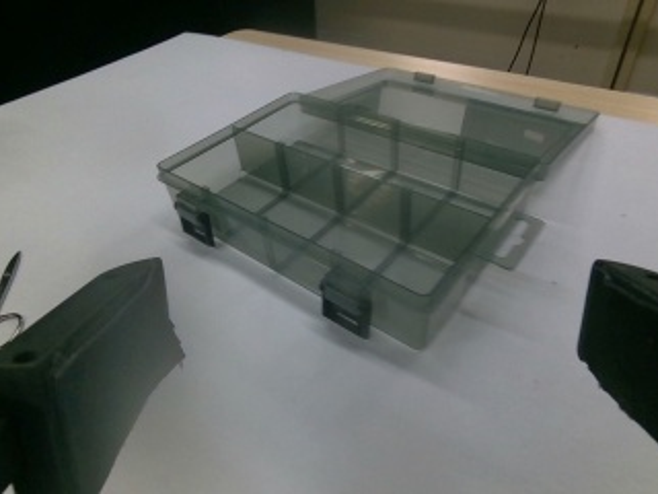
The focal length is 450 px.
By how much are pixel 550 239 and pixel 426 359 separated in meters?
0.12

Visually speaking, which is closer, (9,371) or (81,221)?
(9,371)

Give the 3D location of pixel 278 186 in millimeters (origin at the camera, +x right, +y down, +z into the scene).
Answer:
(-36, -43, 321)

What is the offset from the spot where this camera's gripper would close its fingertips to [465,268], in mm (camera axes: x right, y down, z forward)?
(50, 3, 85)

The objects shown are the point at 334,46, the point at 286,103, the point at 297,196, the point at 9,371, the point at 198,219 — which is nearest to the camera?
the point at 9,371

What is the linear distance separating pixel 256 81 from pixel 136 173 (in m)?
0.18

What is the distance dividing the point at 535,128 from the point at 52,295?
0.36 metres

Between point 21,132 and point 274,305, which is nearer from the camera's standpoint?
point 274,305

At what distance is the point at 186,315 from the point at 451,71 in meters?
0.42

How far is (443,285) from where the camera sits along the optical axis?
7.38 inches

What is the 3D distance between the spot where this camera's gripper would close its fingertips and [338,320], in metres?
0.11

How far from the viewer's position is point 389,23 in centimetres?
163.1

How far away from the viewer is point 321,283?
212mm

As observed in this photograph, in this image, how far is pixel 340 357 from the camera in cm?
21.5

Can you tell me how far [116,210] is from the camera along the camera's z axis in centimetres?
32.1

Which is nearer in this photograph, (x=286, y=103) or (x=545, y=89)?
(x=286, y=103)

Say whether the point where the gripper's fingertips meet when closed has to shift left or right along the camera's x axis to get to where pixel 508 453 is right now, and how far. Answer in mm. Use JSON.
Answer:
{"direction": "right", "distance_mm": 61}

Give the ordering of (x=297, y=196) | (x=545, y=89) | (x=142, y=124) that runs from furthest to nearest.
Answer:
(x=545, y=89)
(x=142, y=124)
(x=297, y=196)

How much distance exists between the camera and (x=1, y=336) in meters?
0.24

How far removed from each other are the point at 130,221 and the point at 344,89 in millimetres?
238

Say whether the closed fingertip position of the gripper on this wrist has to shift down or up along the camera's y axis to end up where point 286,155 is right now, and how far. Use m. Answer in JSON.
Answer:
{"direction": "up", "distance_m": 0.066}

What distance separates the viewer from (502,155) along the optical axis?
0.874 feet

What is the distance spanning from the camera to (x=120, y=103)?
0.47 metres

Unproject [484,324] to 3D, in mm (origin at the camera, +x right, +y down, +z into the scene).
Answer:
(78, 39, 222)

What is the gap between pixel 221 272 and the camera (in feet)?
0.87

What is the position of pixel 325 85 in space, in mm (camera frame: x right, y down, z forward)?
(-3, -162, 448)

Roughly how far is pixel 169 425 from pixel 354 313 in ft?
0.31
